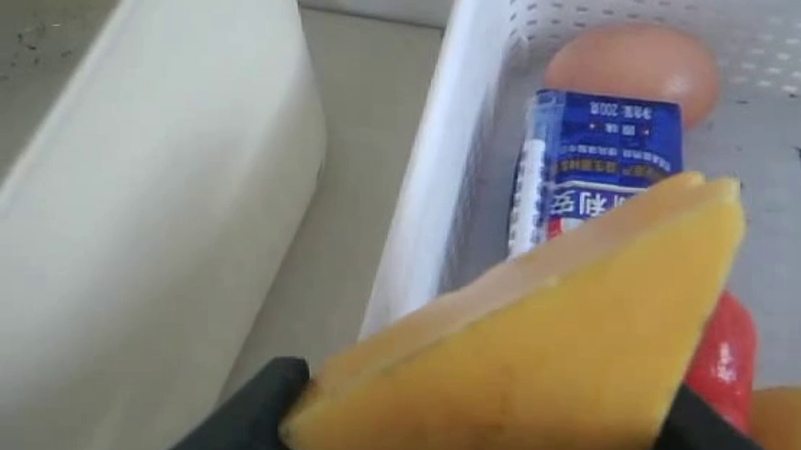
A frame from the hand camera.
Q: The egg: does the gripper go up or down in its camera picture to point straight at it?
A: up
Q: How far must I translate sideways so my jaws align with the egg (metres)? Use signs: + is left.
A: -0.053
